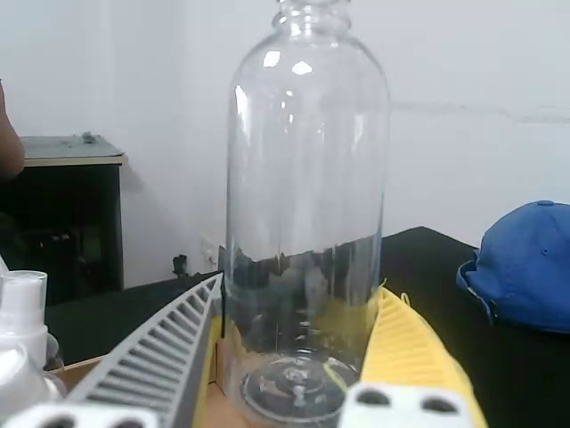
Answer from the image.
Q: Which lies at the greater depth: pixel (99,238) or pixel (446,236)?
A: Pixel (99,238)
